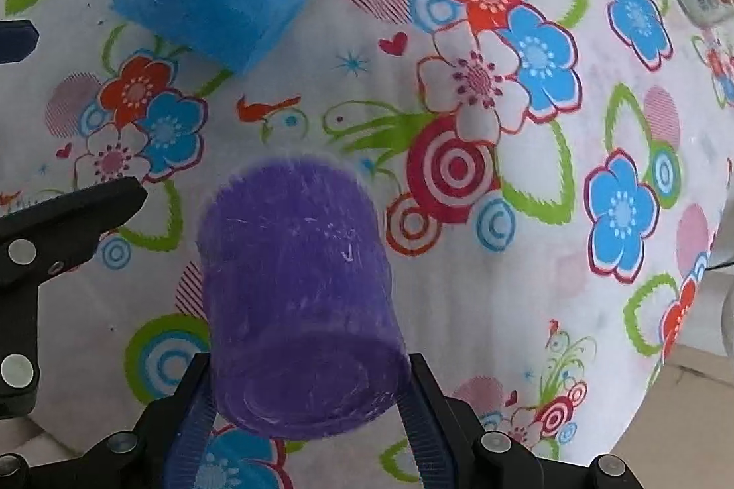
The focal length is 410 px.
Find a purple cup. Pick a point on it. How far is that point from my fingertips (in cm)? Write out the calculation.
Where the fingertips would meet: at (311, 372), depth ≈ 12.9 cm
Purple cup: at (309, 355), depth ≈ 9.2 cm
Forward = object depth - fingertip depth = 9.2 - 12.9 = -3.7 cm
Right of the fingertips ≈ -0.1 cm
Down from the fingertips ≈ -1.4 cm
Straight-line distance = √(forward² + right² + down²) = √((-3.7)² + (-0.1)² + (-1.4)²) = 4.0 cm
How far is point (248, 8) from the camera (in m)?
0.14
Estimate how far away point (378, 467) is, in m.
0.20
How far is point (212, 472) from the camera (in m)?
0.20
